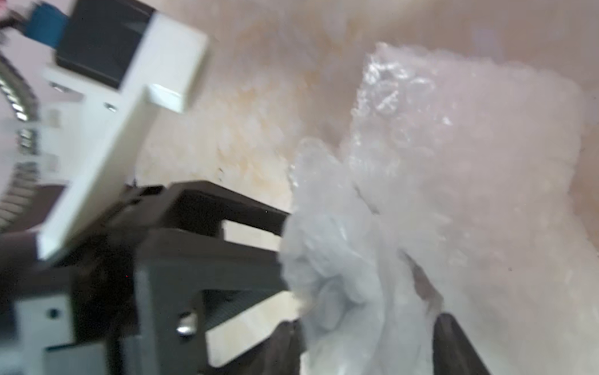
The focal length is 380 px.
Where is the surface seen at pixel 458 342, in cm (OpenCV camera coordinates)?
(3.4, 3.0, 8.3)

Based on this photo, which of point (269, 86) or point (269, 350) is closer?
point (269, 350)

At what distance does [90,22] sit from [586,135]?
0.637 feet

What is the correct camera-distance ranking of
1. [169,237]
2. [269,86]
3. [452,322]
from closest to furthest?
1. [452,322]
2. [169,237]
3. [269,86]

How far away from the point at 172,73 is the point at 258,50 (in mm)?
205

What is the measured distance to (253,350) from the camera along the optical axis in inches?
6.42

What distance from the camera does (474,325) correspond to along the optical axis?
10.0cm

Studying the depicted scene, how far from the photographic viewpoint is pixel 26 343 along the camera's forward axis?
0.436 ft

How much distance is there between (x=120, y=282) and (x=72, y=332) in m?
0.03

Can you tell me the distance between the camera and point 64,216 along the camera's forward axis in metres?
0.15

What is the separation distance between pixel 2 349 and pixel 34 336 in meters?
0.04

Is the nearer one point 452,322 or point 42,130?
point 452,322

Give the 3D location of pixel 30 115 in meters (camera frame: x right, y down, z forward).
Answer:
(-0.095, -0.026, 0.157)

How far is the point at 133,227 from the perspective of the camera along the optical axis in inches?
6.40

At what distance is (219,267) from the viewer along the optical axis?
14.5cm

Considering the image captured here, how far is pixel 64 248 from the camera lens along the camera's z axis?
5.89 inches

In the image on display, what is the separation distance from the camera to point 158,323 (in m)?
0.14

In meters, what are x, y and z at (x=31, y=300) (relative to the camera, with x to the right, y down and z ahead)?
(-0.074, 0.028, 0.130)

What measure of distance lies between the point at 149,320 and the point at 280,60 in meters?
0.22

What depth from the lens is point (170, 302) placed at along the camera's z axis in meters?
0.14

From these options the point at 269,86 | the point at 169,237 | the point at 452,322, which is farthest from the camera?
the point at 269,86

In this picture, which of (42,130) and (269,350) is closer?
(269,350)

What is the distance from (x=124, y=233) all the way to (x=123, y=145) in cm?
3.0
